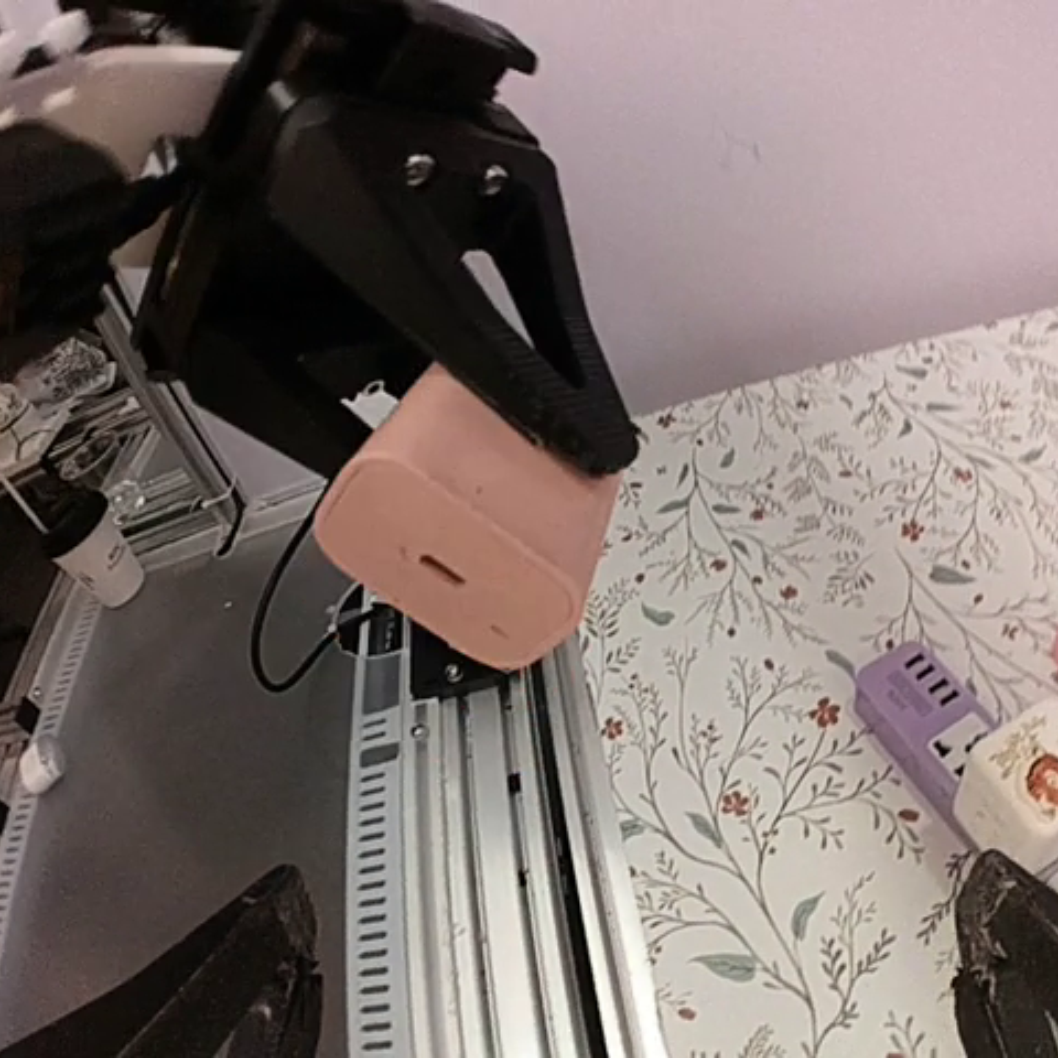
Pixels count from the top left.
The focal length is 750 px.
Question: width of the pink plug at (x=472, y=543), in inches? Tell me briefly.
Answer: 1.5 inches

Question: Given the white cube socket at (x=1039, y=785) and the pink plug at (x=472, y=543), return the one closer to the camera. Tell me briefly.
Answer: The closer one is the pink plug.

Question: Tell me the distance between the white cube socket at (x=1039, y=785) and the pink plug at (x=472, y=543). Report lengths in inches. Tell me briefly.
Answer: 11.0 inches or so.

